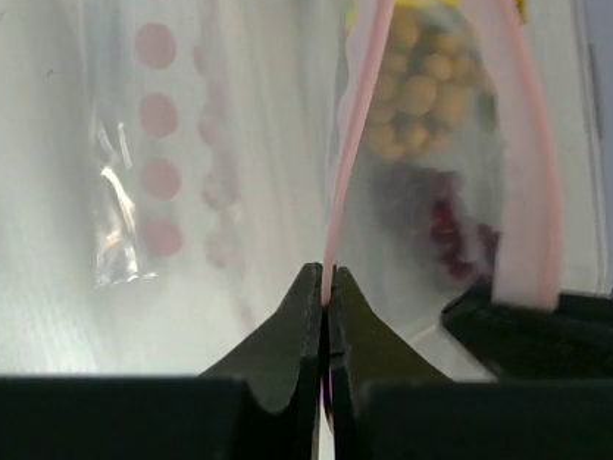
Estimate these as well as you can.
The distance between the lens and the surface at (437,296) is 52.7 centimetres.
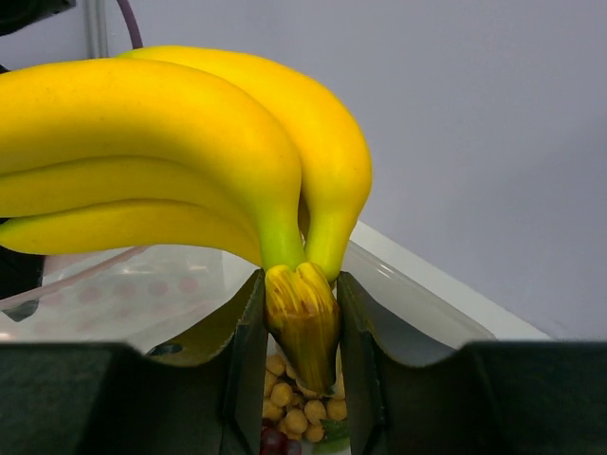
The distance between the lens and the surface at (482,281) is 66.9 centimetres.
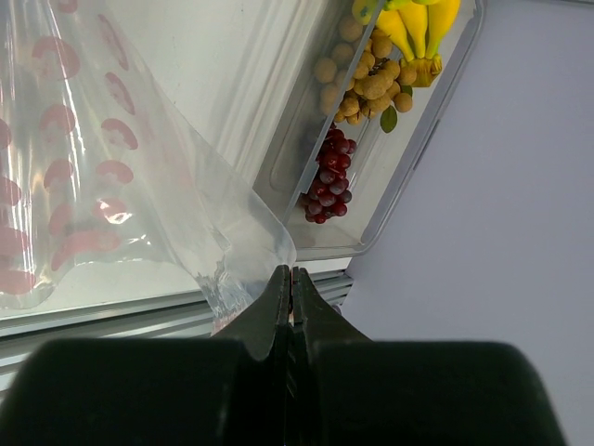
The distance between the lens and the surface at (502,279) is 74.8 centimetres.
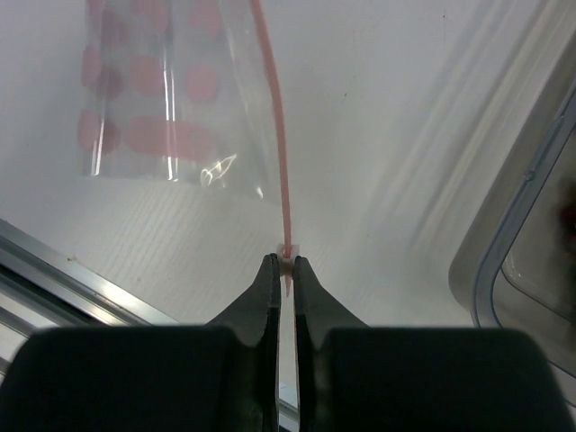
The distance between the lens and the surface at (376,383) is 3.3 centimetres.
